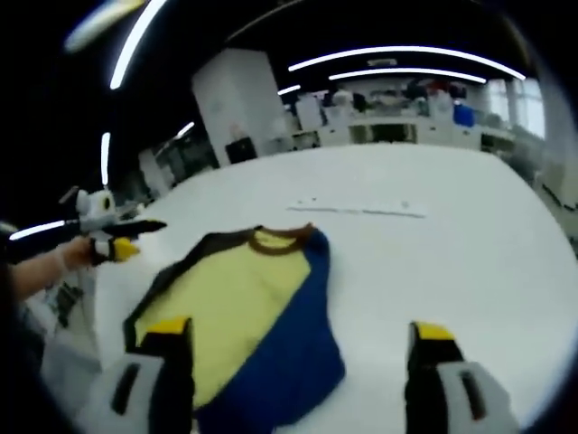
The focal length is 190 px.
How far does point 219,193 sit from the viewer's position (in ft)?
2.446

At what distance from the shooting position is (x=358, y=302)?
7.87 inches

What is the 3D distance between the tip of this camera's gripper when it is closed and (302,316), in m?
0.060

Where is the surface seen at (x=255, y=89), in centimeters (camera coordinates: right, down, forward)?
(-64.9, -222.3, 221.9)

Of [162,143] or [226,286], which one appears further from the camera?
[162,143]

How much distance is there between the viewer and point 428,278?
0.191 meters

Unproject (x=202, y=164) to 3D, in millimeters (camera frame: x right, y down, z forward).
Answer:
(-2635, -1954, 4538)

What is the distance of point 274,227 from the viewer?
384 millimetres

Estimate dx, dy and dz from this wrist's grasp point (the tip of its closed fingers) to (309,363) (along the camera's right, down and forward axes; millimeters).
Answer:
(-1, 57, 10)

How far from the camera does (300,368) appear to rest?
0.135m

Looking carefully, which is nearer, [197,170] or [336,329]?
[336,329]

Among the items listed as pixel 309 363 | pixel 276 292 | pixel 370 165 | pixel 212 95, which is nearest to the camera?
pixel 309 363

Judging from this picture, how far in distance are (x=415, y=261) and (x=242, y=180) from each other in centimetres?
76.4

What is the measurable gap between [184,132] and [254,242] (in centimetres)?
573.9

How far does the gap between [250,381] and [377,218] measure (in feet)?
1.017

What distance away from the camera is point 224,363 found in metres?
0.160

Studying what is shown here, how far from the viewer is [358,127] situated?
214.9 cm

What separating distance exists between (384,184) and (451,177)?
0.213m

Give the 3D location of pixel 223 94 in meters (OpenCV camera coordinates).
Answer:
(-1.087, -2.054, 2.064)

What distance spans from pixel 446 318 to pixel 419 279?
6.4 cm

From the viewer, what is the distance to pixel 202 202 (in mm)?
717

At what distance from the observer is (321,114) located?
2.000 metres

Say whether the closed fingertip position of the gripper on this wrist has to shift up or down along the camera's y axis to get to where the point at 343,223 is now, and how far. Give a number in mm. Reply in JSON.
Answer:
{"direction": "up", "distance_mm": 74}

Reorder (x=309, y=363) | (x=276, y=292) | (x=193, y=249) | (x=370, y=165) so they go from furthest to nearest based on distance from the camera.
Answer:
(x=370, y=165) > (x=193, y=249) > (x=276, y=292) > (x=309, y=363)

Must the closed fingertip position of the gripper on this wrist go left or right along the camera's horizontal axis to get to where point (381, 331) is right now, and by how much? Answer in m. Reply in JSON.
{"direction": "right", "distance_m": 0.075}

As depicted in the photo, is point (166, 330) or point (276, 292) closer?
point (166, 330)

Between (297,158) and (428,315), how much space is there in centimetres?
84.4
